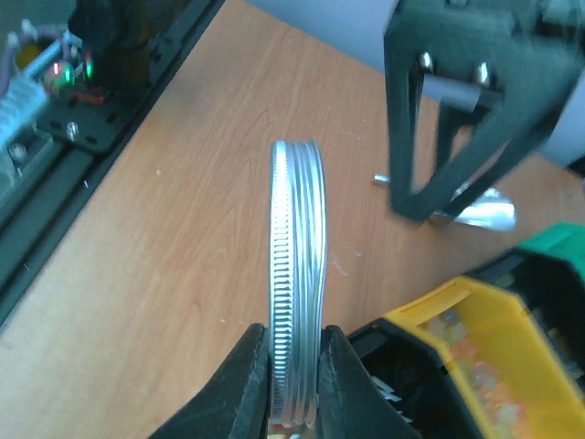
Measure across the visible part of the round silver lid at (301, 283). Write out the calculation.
Actual size ~ 1.2 cm
Endpoints: (270, 282), (324, 284)
Size in the image = sqrt((324 - 270)**2 + (284 - 282)**2) = 54 px
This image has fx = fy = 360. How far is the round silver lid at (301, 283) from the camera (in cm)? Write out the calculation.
Depth = focal length * actual size / size in the image = 360 * 1.2 / 54 = 8.0 cm
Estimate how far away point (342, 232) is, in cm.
41.4
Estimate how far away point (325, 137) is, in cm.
47.4
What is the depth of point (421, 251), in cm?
44.4
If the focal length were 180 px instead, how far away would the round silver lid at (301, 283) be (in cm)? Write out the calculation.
Depth = focal length * actual size / size in the image = 180 * 1.2 / 54 = 4.0 cm
